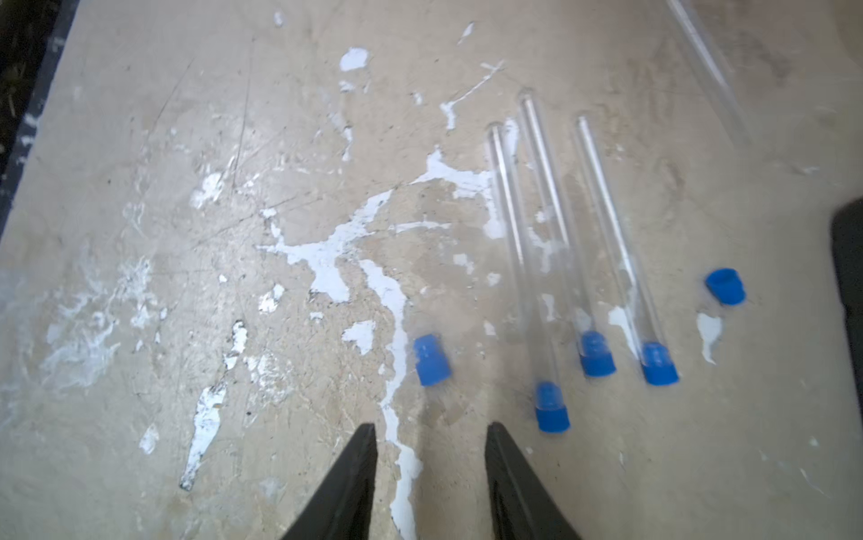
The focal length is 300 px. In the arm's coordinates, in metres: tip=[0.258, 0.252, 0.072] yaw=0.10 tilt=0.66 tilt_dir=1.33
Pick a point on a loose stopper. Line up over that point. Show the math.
Loose stopper: pixel (432, 359)
Spot straight below the gripper: (401, 394)
Gap right in the picture ≈ 0.015 m
Gap up in the picture ≈ 0.017 m
Picture right, in the arm's axes = (cos(yaw), sin(yaw)) = (cos(0.10), sin(0.10)) = (0.995, 0.100)
Picture up, in the arm's axes = (-sin(yaw), cos(yaw)) = (-0.100, 0.995)
Move = gap right × picture right + gap up × picture up = 0.015 × (0.995, 0.100) + 0.017 × (-0.100, 0.995) = (0.013, 0.018) m
Target = tip + move = (0.258, 0.252) + (0.013, 0.018) = (0.271, 0.270) m
Length of the move = √(0.013² + 0.018²) = 0.022 m
Already lined up (within 0.02 m)? 0.022 ≥ 0.02, so no
